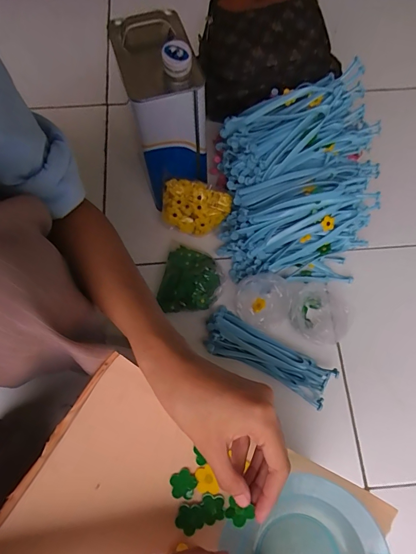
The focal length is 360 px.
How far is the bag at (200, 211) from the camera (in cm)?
62.9
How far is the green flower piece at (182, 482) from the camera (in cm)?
30.3
